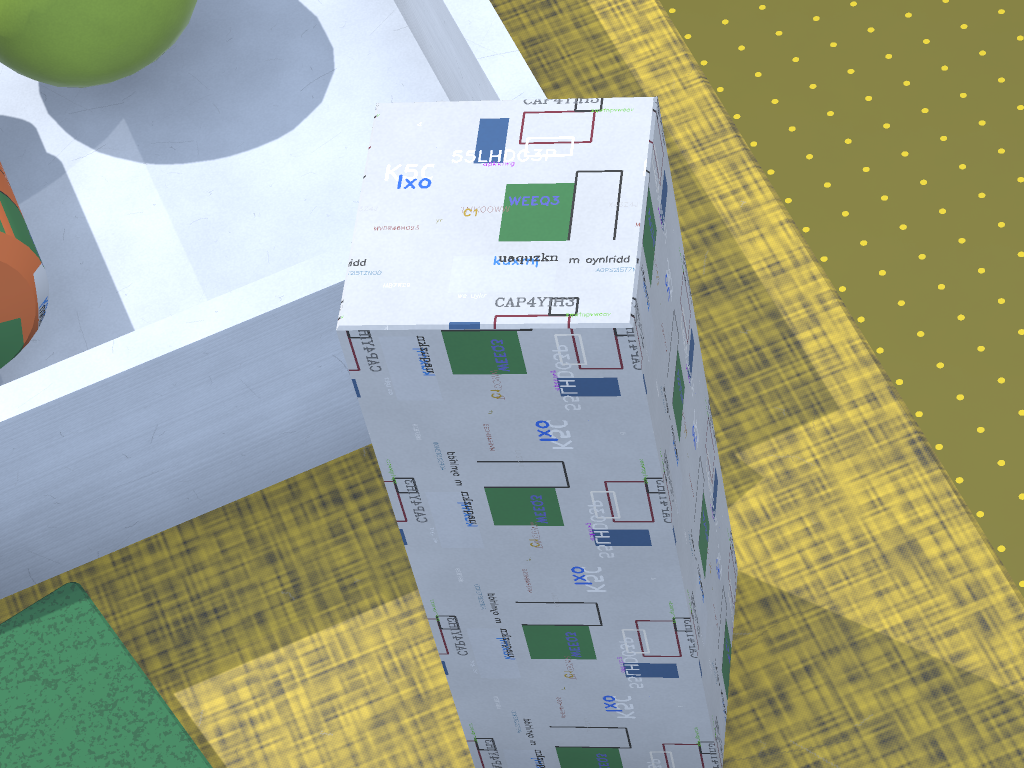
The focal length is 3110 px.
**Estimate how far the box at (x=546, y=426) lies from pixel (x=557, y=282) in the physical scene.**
4.1 cm

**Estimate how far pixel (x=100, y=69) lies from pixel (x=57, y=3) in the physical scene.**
3.2 cm

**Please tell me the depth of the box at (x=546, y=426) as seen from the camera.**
73.0 cm

